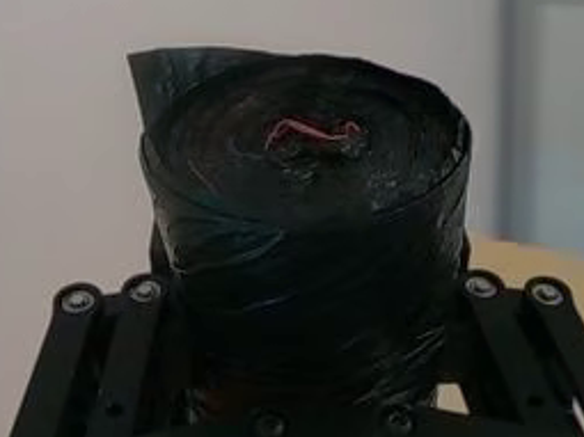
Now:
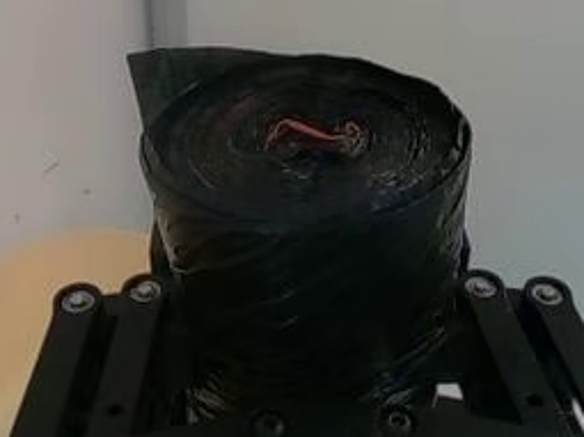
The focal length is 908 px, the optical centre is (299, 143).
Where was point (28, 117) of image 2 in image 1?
hidden
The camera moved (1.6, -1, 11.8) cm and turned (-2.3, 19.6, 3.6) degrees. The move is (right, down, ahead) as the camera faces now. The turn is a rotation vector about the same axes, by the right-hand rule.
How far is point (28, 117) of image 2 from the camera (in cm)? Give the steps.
Match in image 1: hidden, so can't triangulate
Depth ≈ 62.4 cm
